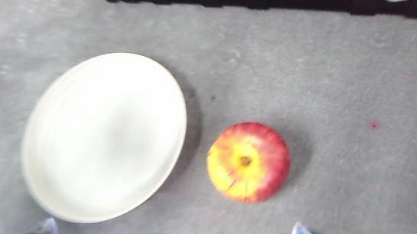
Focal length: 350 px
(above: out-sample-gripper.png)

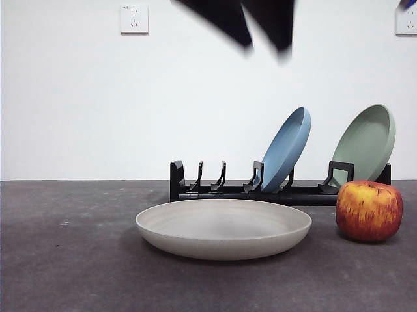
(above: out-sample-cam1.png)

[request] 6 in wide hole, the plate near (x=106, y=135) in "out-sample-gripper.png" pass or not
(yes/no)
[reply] No
